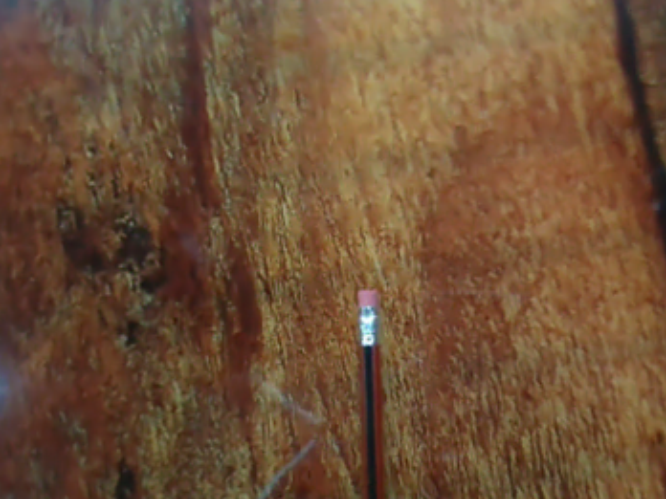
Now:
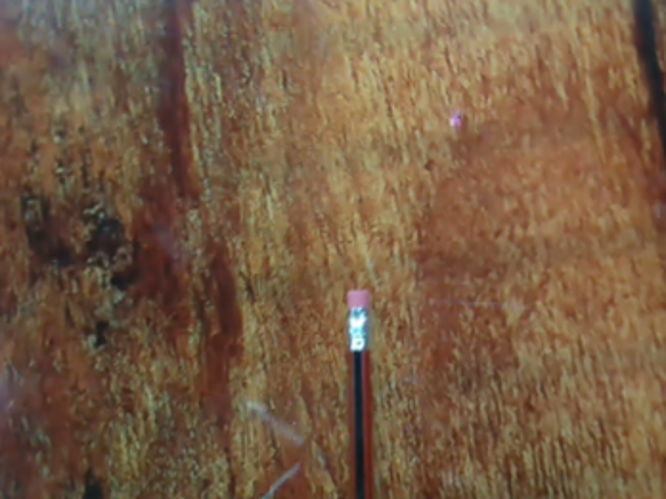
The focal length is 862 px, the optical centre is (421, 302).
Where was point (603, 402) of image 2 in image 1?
[595, 390]
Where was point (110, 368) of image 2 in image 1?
[140, 365]
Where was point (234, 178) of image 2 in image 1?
[252, 188]
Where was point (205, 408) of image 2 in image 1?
[228, 400]
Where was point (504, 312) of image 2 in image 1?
[502, 308]
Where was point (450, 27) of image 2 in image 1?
[448, 46]
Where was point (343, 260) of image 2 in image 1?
[353, 263]
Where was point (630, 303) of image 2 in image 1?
[619, 298]
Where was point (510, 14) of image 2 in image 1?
[503, 33]
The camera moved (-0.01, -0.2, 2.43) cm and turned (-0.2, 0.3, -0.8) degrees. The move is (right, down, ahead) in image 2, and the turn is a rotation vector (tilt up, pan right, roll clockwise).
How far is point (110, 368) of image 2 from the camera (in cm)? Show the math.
Same point in image 1: (140, 365)
Lens distortion: small
Corrected for the turn = (140, 365) rotated by (0.2, -0.3, 0.8) degrees = (134, 358)
Parallax in x = 134 − 110 = 24 px
Pixels from centre = 134 − 421 = -287 px
Depth = (focal length × move right − pixels from centre × move ahead) / parallax = (862 × (-0.01) − (-287) × 2.43) / 24 = (-8.62 − (-697.41)) / 24 = 688.79 / 24 = 28.7 cm
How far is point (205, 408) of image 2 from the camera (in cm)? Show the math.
Same point in image 1: (228, 400)
Lens distortion: small
Corrected for the turn = (228, 400) rotated by (0.2, -0.3, 0.8) degrees = (222, 394)
Parallax in x = 222 − 205 = 17 px
Pixels from centre = 222 − 421 = -199 px
Depth = (focal length × move right − pixels from centre × move ahead) / parallax = (862 × (-0.01) − (-199) × 2.43) / 17 = (-8.62 − (-483.57)) / 17 = 474.95 / 17 = 27.9 cm
